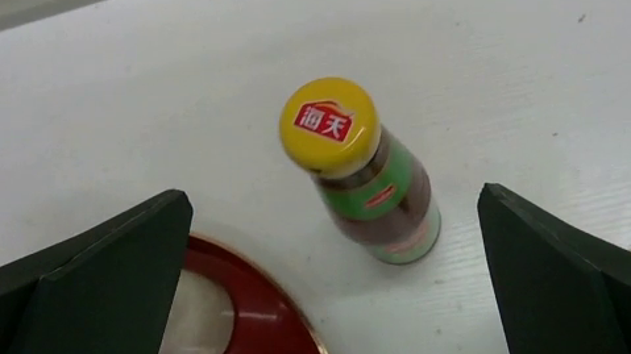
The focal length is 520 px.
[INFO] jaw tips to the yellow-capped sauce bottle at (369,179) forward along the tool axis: 3 centimetres
